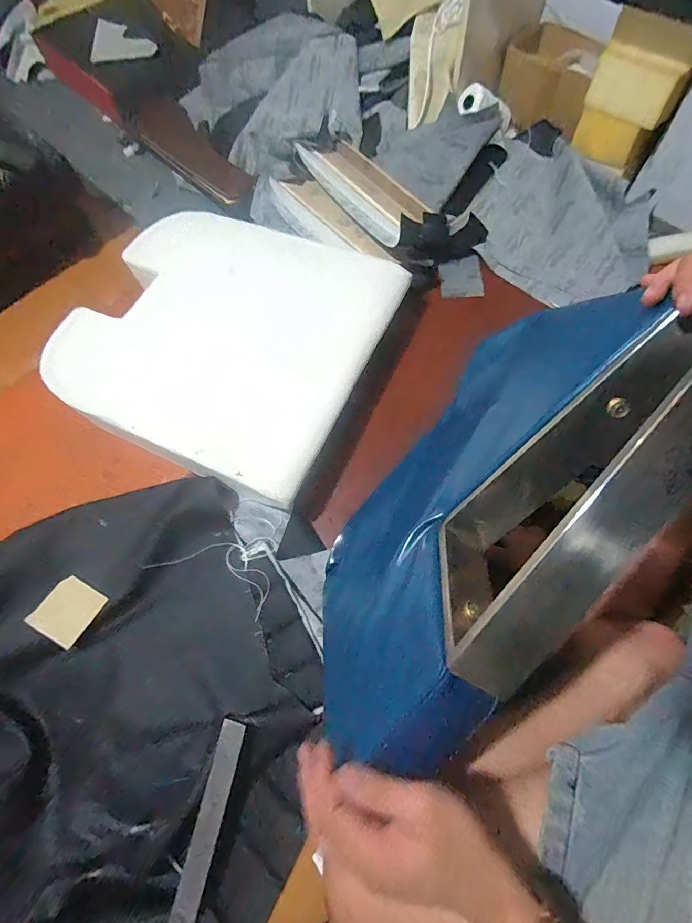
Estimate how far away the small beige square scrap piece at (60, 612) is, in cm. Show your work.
Endpoints: (87, 584), (43, 637)
Physical size ≈ 10.4 cm
Size in the image = sqrt((87 - 43)^2 + (637 - 584)^2) = 69 px
Focal length ≈ 410 px
Distance from the camera = focal length * physical size / size in the image = 410 * 10.4 / 69 = 61.8 cm
